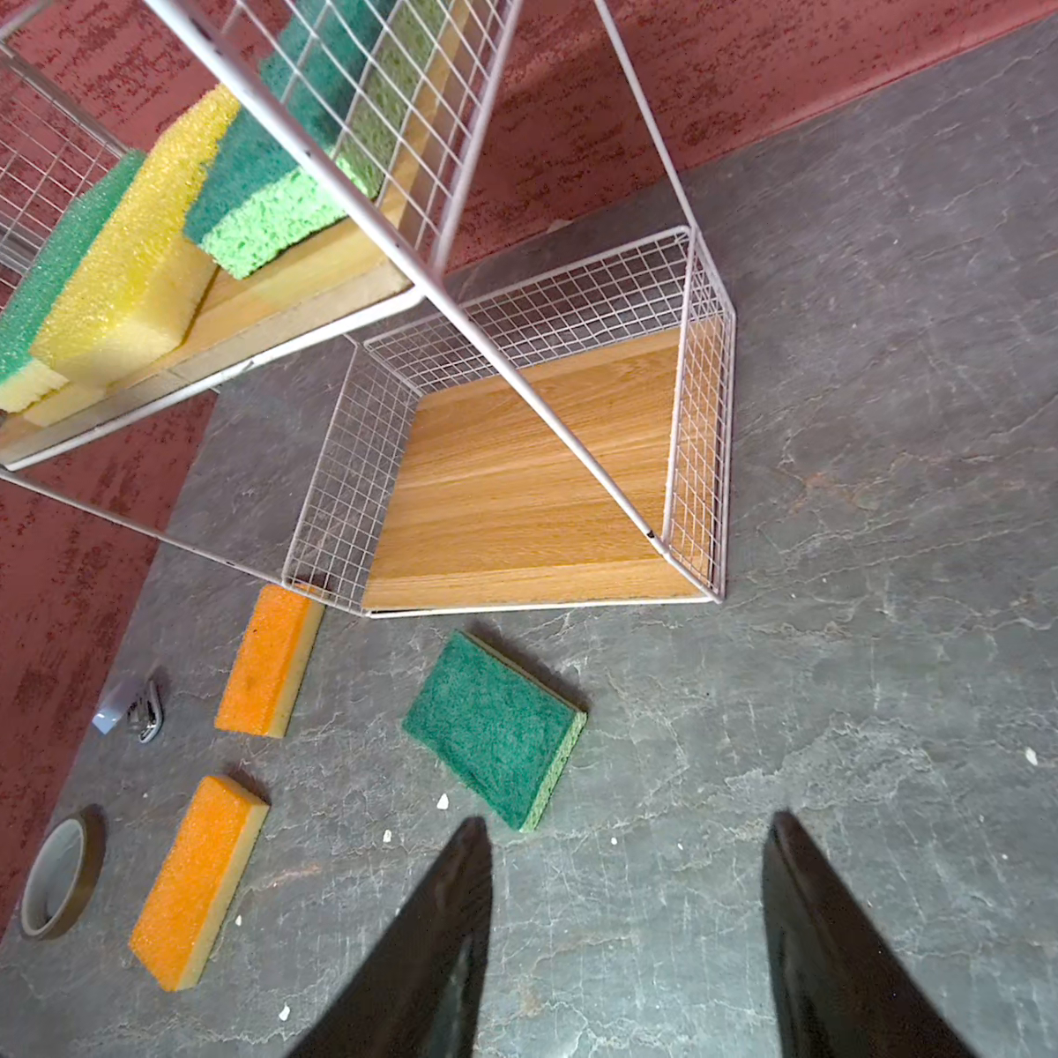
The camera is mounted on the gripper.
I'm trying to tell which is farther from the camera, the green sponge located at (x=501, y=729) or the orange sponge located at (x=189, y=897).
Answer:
The orange sponge
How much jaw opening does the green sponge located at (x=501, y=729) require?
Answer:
Approximately 7.0 centimetres
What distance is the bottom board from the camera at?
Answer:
Approximately 42.9 centimetres
